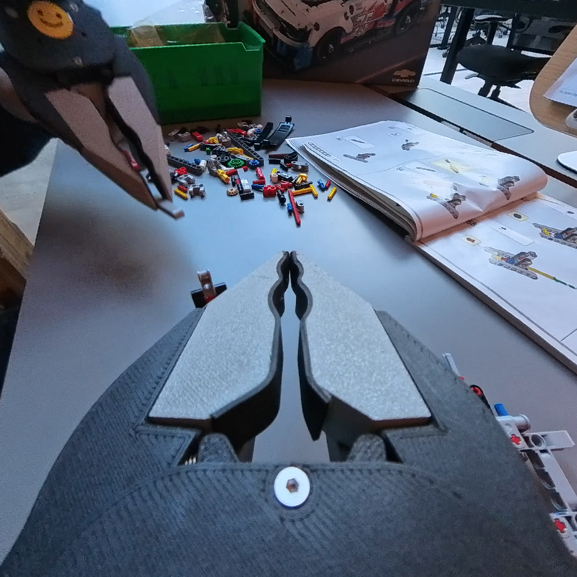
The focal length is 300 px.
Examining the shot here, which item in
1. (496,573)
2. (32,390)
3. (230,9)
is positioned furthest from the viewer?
(230,9)

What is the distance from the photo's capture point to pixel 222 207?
0.33 meters

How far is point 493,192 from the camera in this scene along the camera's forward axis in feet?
0.99

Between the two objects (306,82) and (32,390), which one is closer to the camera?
(32,390)

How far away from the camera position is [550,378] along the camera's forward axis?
0.635 feet

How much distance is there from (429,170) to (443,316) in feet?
0.64

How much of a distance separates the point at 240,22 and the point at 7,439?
70.9 centimetres

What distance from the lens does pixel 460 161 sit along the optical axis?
1.171ft

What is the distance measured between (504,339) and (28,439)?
1.018 feet

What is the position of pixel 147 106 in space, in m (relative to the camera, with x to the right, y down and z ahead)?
(-0.117, -0.152, 0.244)

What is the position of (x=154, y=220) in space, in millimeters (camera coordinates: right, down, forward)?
(-140, -72, 310)

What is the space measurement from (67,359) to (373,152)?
0.40 m

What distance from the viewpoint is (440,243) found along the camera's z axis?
27.9cm

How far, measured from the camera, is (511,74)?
1760mm

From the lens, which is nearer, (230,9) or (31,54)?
(31,54)

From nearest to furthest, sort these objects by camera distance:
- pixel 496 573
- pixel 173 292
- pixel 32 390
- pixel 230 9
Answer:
1. pixel 496 573
2. pixel 32 390
3. pixel 173 292
4. pixel 230 9

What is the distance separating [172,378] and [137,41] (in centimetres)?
68.4

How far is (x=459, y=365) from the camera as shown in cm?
20.0

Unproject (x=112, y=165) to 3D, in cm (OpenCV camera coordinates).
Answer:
(-13.6, -9.6, 22.9)

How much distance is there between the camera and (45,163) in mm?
1896

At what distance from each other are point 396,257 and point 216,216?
188 mm

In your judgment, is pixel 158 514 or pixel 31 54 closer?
pixel 158 514

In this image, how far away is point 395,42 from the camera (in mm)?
577
